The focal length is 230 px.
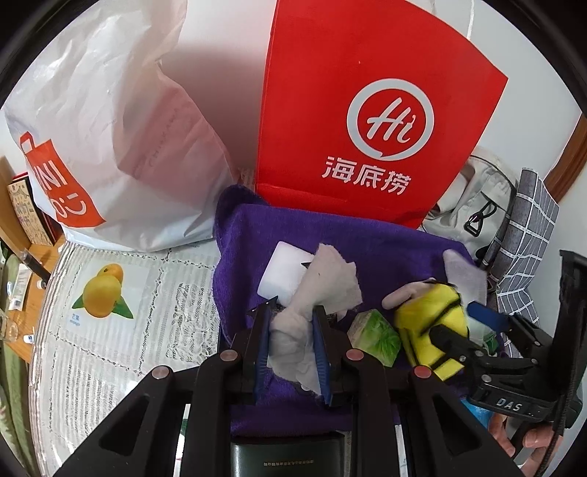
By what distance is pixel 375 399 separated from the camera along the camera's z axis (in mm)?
53

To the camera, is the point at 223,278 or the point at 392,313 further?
the point at 392,313

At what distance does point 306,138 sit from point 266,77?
0.07m

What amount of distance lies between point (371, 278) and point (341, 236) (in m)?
0.06

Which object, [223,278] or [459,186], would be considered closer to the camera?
[223,278]

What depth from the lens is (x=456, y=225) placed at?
0.876ft

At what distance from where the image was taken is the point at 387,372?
0.07 metres

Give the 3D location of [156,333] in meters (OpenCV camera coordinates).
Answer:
(-0.124, 0.073, 0.175)

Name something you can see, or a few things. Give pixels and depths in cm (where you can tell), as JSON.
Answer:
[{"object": "white plastic bag", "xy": [110, 128]}, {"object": "lace tablecloth", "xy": [128, 352]}, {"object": "white block", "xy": [284, 272], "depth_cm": 19.3}, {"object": "red paper bag", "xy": [367, 110], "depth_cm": 15.2}, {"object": "purple towel", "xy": [367, 235], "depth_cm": 25.6}, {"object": "green packet", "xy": [374, 336], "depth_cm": 18.0}]

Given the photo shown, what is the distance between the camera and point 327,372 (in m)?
0.07

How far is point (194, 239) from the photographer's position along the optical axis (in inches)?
8.66

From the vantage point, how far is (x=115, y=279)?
18.9 cm

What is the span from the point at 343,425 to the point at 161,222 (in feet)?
0.74

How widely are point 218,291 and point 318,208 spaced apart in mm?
144

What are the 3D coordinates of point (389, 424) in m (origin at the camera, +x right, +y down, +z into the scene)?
(0.026, 0.045, 0.043)

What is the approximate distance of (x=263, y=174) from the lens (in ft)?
0.73

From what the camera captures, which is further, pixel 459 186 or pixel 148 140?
pixel 459 186

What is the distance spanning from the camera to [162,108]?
109mm
